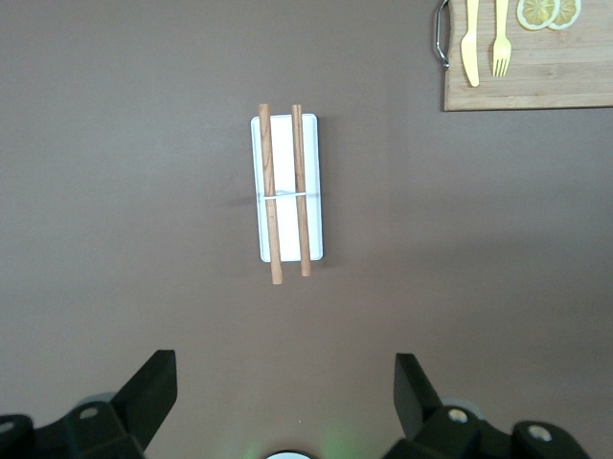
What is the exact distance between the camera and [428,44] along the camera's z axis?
57.3cm

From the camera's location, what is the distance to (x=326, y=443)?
2.309 feet

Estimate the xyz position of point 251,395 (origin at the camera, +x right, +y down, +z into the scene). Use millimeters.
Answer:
(-108, 301, 688)

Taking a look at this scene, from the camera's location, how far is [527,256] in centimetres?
63.2

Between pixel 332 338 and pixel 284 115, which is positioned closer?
pixel 284 115

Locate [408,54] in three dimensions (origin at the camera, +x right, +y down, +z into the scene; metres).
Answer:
(0.155, -0.279, 0.576)

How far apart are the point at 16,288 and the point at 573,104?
3.232 feet

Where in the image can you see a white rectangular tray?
(287, 191)

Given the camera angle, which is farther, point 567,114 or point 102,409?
point 567,114

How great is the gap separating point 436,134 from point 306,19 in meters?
0.272

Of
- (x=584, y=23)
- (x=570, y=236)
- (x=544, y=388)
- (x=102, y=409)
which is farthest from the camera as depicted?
(x=544, y=388)

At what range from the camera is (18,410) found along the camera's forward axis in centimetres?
69.8

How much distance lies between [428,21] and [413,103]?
0.123 m

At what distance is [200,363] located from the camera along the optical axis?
2.221 feet

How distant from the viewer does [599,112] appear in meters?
0.588

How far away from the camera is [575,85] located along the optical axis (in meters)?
0.573

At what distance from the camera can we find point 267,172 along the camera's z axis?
0.484m

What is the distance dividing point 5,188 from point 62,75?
21.7cm
